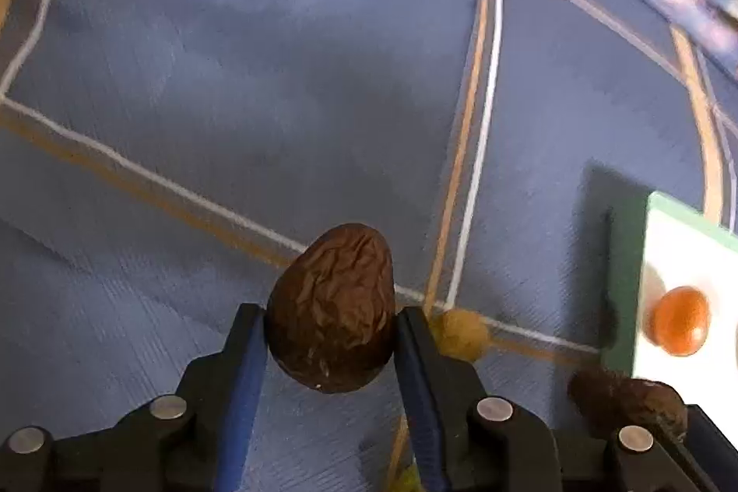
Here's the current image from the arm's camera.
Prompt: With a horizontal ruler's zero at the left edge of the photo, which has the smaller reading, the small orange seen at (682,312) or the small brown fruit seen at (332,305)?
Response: The small brown fruit.

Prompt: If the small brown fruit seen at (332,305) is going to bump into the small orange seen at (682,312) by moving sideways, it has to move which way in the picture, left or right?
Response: Right.

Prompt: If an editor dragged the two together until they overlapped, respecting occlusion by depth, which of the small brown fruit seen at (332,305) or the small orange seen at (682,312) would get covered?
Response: The small orange.

